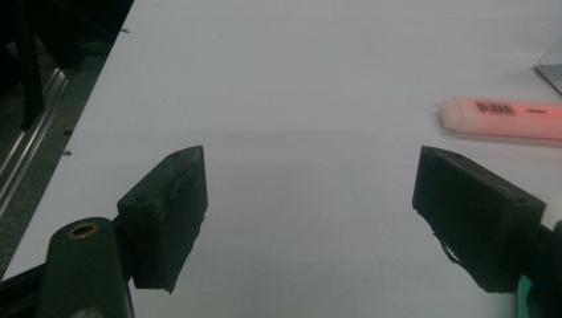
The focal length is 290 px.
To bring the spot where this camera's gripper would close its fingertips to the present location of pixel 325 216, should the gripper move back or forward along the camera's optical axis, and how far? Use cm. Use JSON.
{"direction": "forward", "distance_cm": 3.5}

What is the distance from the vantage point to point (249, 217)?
0.470 feet

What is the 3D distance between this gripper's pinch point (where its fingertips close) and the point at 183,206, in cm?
4.9

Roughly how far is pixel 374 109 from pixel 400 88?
0.113 ft

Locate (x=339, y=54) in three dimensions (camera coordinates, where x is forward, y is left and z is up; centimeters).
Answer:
(23.2, -4.8, 8.4)

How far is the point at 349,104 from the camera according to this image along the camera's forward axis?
0.198 m

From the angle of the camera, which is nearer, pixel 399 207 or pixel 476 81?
pixel 399 207

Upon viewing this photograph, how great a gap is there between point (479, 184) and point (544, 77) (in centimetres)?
23.9

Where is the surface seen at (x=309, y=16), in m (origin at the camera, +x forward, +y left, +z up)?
(0.265, -0.026, 0.132)

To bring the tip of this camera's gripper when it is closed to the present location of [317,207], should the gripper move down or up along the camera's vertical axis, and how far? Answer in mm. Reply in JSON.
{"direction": "down", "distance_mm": 23}

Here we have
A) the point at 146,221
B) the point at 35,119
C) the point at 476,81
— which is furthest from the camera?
the point at 35,119

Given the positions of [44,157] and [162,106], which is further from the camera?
[44,157]

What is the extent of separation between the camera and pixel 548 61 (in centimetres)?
22.4

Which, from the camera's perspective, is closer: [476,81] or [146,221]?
[146,221]

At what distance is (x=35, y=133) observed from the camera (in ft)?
3.152

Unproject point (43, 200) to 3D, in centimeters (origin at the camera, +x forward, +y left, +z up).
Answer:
(14.2, 11.9, -2.1)

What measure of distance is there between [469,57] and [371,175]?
16.3 centimetres

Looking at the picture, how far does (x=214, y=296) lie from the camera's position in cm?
12.1

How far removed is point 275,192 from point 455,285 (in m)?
0.094

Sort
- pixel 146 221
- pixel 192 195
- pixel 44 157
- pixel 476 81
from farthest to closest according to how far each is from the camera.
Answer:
pixel 44 157 → pixel 476 81 → pixel 192 195 → pixel 146 221

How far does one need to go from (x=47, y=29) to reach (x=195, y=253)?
4.190ft

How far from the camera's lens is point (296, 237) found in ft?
0.455

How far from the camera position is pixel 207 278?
0.125 metres

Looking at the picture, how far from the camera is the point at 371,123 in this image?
188mm

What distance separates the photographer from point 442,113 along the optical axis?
0.621 ft

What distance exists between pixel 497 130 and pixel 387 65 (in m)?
0.091

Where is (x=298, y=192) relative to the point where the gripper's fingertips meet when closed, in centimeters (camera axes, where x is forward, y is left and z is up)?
(4.2, 0.0, -1.6)
